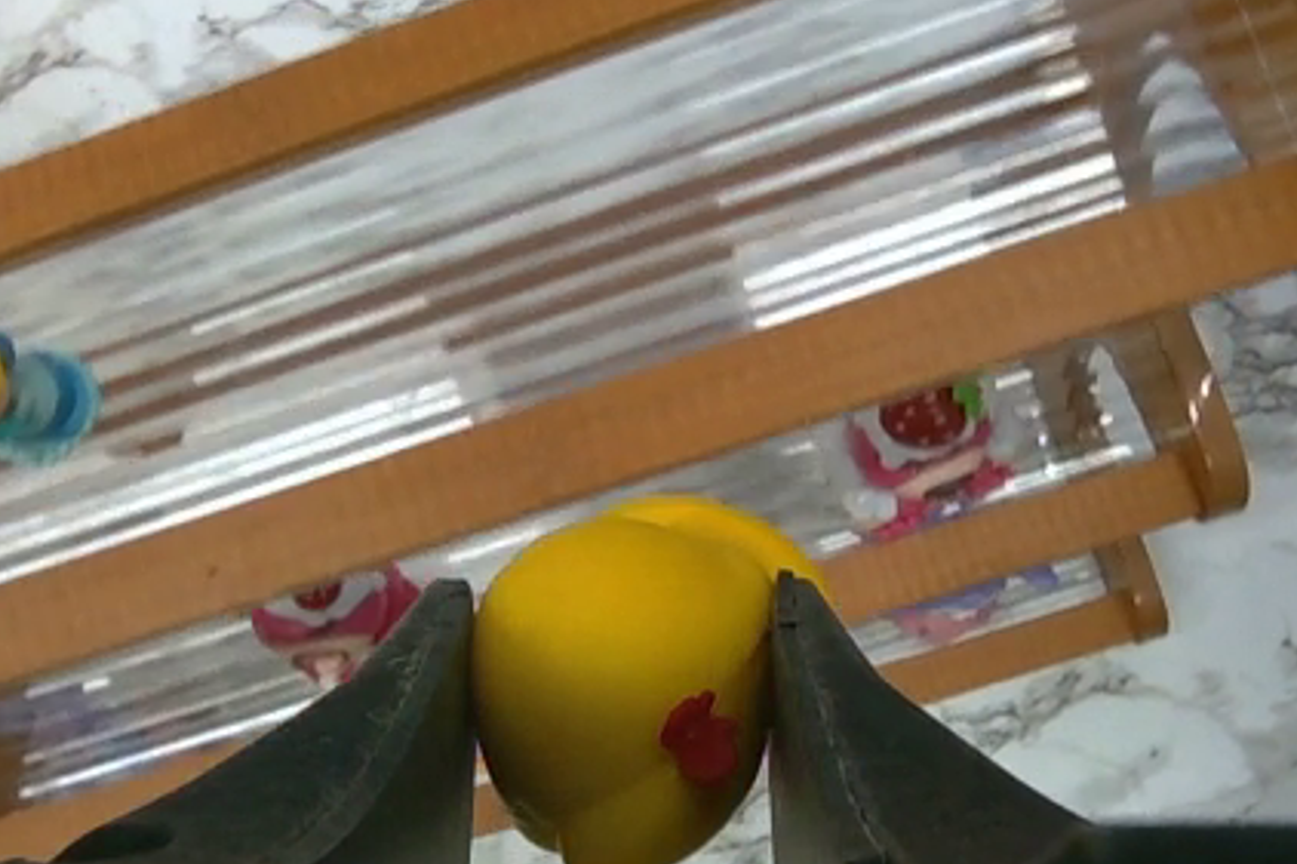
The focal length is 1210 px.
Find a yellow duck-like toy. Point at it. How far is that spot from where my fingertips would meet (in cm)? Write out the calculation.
Where the fingertips would meet: pixel (628, 603), depth ~ 14.9 cm
Yellow duck-like toy: pixel (625, 684), depth ~ 12.4 cm
Forward = object depth - fingertip depth = 12.4 - 14.9 = -2.5 cm
Right of the fingertips ~ 0.1 cm
Down from the fingertips ~ 0.5 cm
Straight-line distance = sqrt(forward**2 + right**2 + down**2) = sqrt((-2.5)**2 + 0.1**2 + 0.5**2) = 2.6 cm
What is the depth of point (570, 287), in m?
0.250
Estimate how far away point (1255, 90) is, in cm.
22.9
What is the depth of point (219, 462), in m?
0.250
